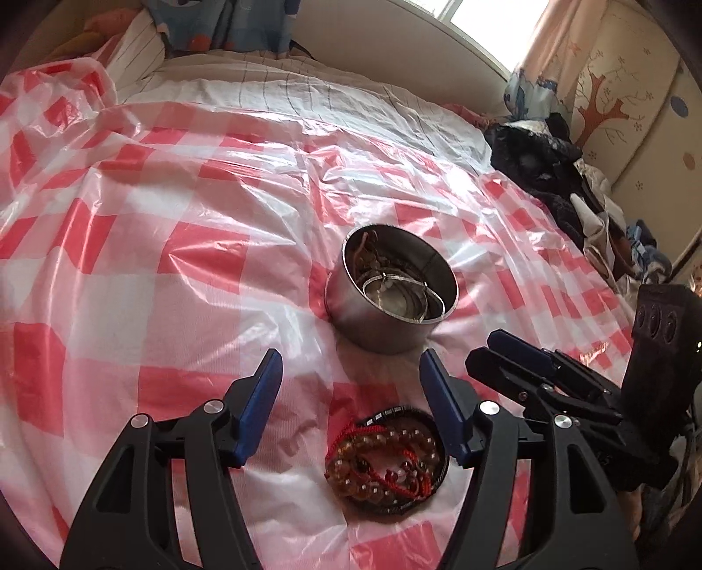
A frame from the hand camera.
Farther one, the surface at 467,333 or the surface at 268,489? Farther: the surface at 467,333
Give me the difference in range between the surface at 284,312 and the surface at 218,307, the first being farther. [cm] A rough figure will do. The surface at 284,312 sits 3 centimetres further back.
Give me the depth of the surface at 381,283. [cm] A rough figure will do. That's 22 centimetres.
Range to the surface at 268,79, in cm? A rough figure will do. I'd say 49 centimetres.
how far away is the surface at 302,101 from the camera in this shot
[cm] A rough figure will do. Roughly 49 centimetres from the viewpoint.
